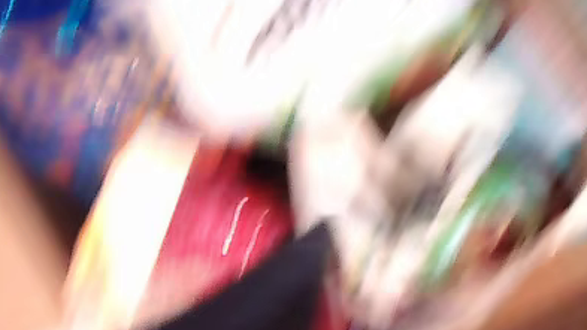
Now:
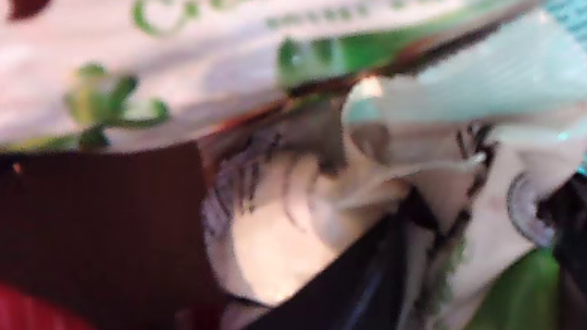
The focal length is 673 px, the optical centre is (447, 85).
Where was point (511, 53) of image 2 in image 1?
[463, 71]
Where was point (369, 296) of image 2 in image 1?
on the gripper
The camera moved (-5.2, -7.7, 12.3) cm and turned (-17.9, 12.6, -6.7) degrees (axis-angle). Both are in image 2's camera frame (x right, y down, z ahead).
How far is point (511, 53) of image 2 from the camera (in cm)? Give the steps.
Match in image 1: (463, 71)
Lens distortion: small
With the camera's turn undone = (463, 71) rotated by (17.9, -12.6, 6.7) degrees = (324, -158)
Disparity in y = -158 - 53 = -211 px
Pixels from centre = -158 - 85 = -243 px
Depth = (focal length · move down - pixels from centre · move ahead) / disparity = (673 · (-7.7) - (-243) · 12.3) / (-211) = (-5182.1 - (-2988.9)) / (-211) = -2193.2 / (-211) = 10.4 cm
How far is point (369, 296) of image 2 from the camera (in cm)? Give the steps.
Match in image 1: it moves with the camera, so can't triangulate
Depth by eye ≈ 10.1 cm
